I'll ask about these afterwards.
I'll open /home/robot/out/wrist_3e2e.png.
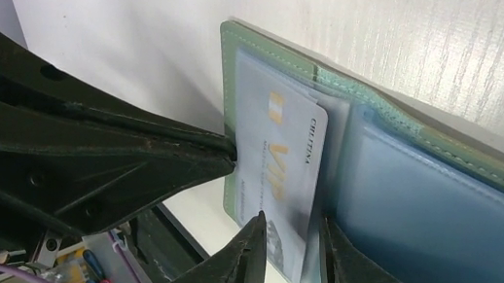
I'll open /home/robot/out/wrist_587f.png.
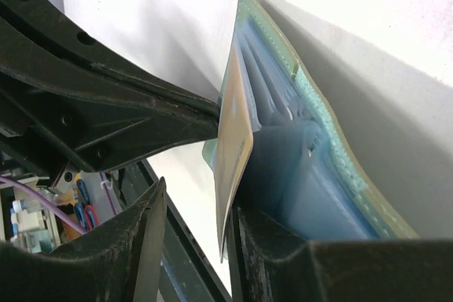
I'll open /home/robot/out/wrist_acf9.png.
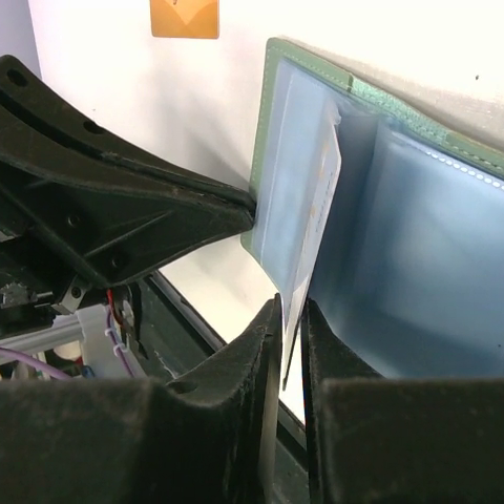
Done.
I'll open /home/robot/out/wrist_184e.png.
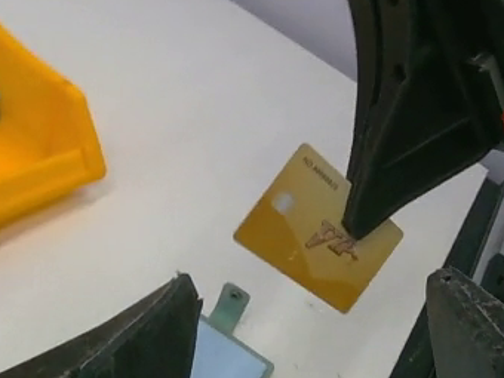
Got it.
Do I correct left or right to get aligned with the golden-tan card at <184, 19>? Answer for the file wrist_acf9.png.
Going by the photo, left.

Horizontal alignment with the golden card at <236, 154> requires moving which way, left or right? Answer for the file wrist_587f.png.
Going by the photo, right.

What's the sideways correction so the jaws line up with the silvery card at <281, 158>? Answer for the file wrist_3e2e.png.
4mm to the left, approximately.

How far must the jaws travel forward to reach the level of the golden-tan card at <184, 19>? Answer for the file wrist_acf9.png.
Something like 162mm.

